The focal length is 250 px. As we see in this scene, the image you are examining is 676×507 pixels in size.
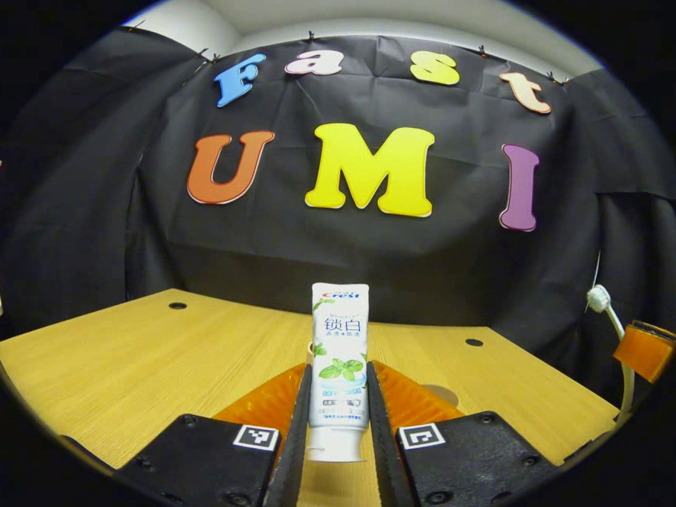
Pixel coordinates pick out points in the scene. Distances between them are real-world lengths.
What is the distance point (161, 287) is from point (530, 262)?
1.22m

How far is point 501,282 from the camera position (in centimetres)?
60.3

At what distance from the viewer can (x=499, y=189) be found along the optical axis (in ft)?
1.82

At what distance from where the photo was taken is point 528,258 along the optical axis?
571mm

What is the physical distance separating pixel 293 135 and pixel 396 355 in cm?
73.2

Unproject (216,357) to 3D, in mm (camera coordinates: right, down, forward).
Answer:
(-217, 206, 359)

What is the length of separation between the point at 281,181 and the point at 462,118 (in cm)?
60.5

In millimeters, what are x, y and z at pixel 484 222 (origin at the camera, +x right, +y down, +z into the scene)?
(396, -102, 573)

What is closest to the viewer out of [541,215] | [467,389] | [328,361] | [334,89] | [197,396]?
[328,361]

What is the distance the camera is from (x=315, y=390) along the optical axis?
10.9cm

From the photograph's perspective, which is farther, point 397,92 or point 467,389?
point 397,92

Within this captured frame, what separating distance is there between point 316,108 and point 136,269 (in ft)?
2.94

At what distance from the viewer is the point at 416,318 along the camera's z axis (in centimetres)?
65.4

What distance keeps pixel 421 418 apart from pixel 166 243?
876 mm

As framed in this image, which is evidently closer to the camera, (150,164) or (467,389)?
(467,389)

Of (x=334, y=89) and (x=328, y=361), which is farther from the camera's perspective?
(x=334, y=89)

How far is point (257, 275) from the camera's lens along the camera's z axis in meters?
0.67

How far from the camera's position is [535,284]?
0.56 m

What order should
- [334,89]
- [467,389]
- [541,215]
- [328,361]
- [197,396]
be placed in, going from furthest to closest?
[334,89], [541,215], [467,389], [197,396], [328,361]

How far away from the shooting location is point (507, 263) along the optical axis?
0.59 m

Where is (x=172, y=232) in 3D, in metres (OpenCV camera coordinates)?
(-0.554, -0.090, 0.681)

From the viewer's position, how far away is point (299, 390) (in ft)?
0.35

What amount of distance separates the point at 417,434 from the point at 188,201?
85.8 centimetres
